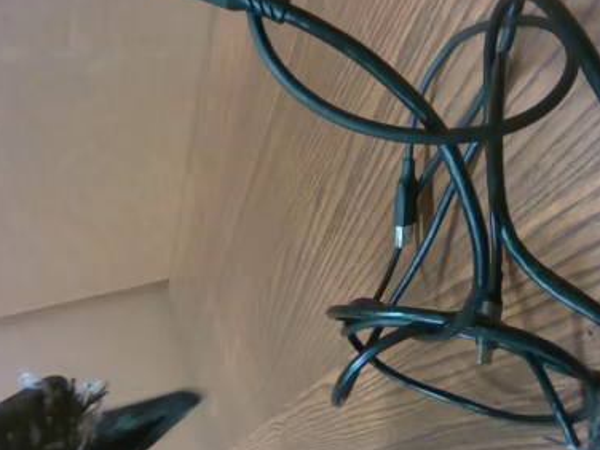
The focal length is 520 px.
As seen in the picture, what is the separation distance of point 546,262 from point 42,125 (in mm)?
577

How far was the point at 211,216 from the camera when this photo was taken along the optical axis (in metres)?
0.72

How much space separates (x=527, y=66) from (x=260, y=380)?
54.4cm

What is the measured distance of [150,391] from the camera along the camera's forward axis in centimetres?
108.7

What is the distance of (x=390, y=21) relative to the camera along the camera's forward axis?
11.30 inches

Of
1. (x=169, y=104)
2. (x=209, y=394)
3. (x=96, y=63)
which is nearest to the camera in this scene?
(x=96, y=63)

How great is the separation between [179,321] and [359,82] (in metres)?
0.90

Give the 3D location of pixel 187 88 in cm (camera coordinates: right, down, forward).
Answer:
(-13.6, -16.7, 64.4)

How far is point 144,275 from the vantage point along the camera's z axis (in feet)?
3.62

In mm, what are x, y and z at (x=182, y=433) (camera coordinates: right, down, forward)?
(-231, 415, 1062)

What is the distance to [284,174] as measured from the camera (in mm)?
462

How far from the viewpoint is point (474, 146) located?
0.794 feet

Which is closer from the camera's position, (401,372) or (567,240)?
(567,240)

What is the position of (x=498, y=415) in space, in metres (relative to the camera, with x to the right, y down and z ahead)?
(0.107, 0.103, 0.272)

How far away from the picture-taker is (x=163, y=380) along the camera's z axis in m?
1.10

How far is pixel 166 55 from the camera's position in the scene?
58.4cm

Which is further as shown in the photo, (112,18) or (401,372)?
(112,18)

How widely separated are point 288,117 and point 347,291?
0.15 metres

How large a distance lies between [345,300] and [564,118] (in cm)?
24.3

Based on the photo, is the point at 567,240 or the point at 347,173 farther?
the point at 347,173

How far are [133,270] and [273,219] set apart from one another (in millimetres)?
636

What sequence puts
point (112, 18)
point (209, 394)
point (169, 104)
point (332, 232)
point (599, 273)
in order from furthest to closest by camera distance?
1. point (209, 394)
2. point (169, 104)
3. point (112, 18)
4. point (332, 232)
5. point (599, 273)

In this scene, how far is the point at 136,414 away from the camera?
0.757 feet
